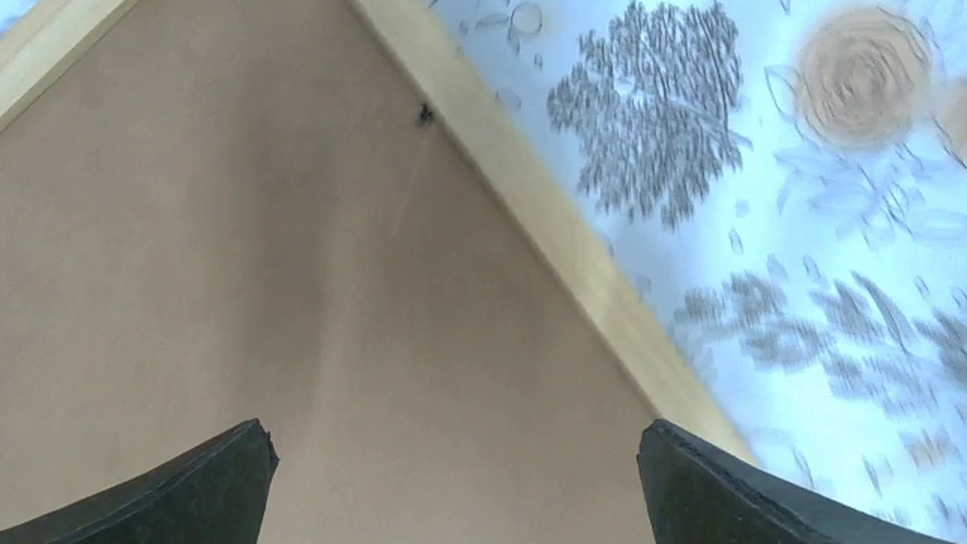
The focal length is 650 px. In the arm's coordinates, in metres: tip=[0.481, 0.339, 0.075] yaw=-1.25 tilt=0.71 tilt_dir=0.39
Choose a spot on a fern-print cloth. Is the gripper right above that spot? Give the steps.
Fern-print cloth: at (810, 145)
Spot straight below the gripper: (465, 380)
Offset right in the image ≈ 0.102 m
Offset up in the image ≈ 0.072 m
Image right, in the arm's axes = (cos(yaw), sin(yaw)) = (cos(-1.25), sin(-1.25)) = (0.315, -0.949)
Image up, in the arm's axes = (-sin(yaw), cos(yaw)) = (0.949, 0.315)
Move = offset right · image right + offset up · image up = 0.102 · (0.315, -0.949) + 0.072 · (0.949, 0.315) = (0.100, -0.074) m
New position = tip + move = (0.481, 0.339) + (0.100, -0.074) = (0.581, 0.265) m
Distance to move = √(0.100² + (-0.074)²) = 0.124 m
Lined up (within 0.02 m)? 0.124 ≥ 0.02, so no
